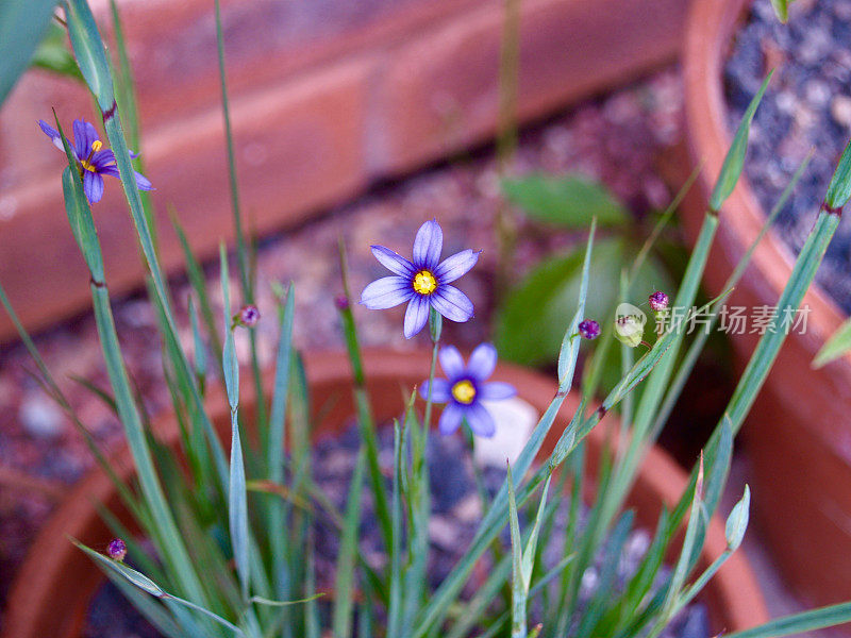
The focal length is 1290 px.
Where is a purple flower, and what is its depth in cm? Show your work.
Location: (422, 281)
Opposite edges: (362, 303), (478, 259)
Span in the image = sqrt((478 - 362)^2 + (303 - 259)^2) = 124 px
Physical span: about 2.0 cm
Distance = focal length * physical span / span in the image = 1290 * 2.0 / 124 = 20.8 cm
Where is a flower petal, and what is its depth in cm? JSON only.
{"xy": [386, 292], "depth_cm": 20.1}
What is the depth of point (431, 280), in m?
0.206
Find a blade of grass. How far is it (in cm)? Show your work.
Location: (120, 379)
Opposite edges: (56, 119), (193, 595)
Span in the image = sqrt((193 - 56)^2 + (595 - 119)^2) = 495 px
Physical span: about 8.0 cm
Distance = focal length * physical span / span in the image = 1290 * 8.0 / 495 = 20.8 cm
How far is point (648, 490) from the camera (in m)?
0.308
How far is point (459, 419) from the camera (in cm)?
23.4
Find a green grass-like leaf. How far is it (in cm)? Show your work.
Location: (736, 153)
Opposite edges: (715, 211), (770, 71)
Span in the image = sqrt((770 - 715)^2 + (211 - 71)^2) = 150 px
Physical span: about 2.5 cm
Distance = focal length * physical span / span in the image = 1290 * 2.5 / 150 = 21.5 cm
